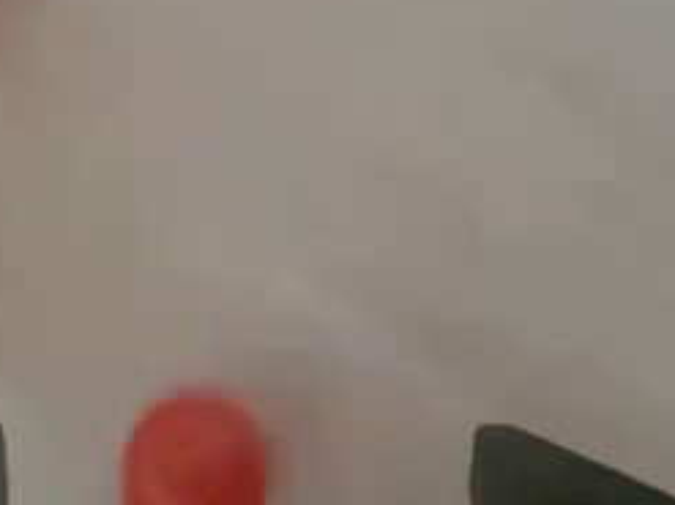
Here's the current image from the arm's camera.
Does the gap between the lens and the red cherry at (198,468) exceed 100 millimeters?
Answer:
yes
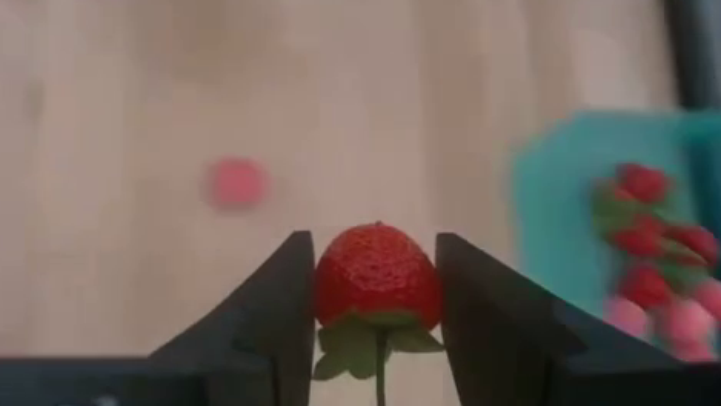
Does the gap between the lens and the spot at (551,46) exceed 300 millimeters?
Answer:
yes
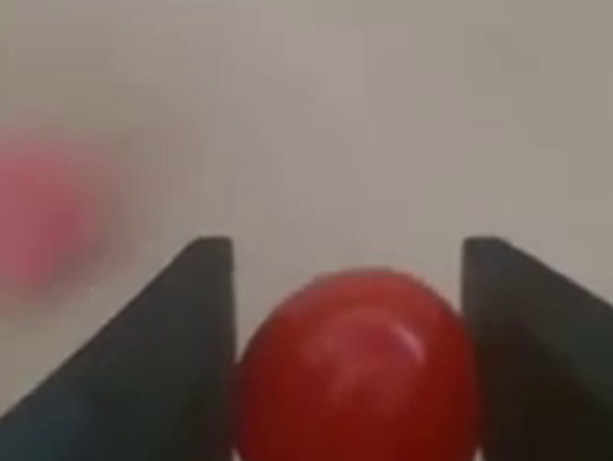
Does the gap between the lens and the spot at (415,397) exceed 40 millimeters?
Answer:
yes
